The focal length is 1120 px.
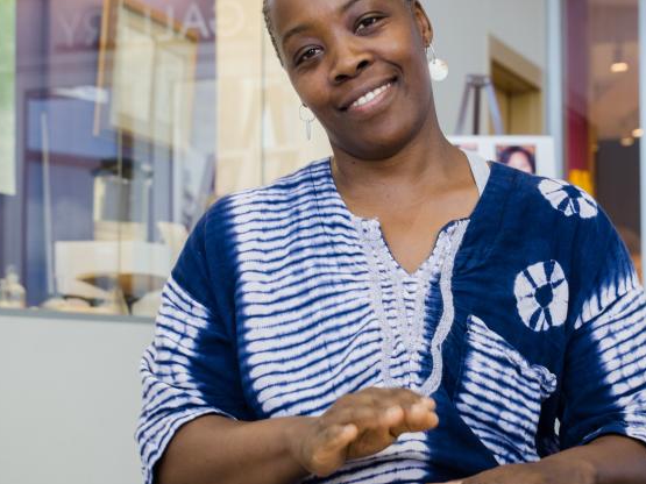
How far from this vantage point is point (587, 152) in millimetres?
5966

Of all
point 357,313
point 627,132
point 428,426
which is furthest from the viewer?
point 627,132

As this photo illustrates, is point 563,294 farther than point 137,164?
No

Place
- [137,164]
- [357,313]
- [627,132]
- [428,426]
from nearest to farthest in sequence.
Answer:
[428,426], [357,313], [137,164], [627,132]

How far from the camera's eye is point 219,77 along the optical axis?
374 cm

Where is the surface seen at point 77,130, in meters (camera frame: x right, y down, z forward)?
(-0.67, -0.30, 3.15)

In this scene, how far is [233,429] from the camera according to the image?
1.18 meters

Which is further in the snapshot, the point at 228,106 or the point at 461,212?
the point at 228,106

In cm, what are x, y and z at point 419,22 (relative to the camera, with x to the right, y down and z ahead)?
(13, -29, 149)

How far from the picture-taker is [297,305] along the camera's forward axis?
1.30 meters

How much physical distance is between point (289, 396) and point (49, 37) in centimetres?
208

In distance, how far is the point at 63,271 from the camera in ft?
10.00

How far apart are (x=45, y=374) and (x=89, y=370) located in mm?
173

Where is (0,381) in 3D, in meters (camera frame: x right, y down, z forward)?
(-0.74, 0.32, 2.62)

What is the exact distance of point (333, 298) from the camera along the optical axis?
129cm

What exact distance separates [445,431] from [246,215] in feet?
1.24

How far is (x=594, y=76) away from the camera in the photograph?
6.03 metres

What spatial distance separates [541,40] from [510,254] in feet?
16.5

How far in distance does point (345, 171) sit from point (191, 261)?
0.23 meters

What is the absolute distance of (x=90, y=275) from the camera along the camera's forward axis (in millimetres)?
3138

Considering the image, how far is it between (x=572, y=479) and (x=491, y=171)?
0.49 m

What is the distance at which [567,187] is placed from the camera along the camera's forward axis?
138 cm
